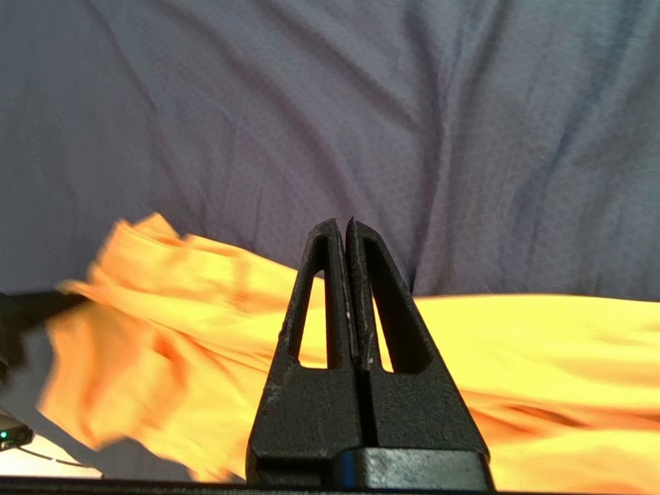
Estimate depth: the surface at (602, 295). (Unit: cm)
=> 31.1 cm
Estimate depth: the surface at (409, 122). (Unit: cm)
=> 38.2 cm
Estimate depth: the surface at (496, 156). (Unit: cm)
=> 35.3 cm
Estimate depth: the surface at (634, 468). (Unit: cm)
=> 27.3 cm
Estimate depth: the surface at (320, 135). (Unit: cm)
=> 40.3 cm
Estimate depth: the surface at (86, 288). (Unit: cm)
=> 36.2 cm
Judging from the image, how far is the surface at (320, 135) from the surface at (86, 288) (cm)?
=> 24.3 cm
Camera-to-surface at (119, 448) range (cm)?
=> 36.5 cm
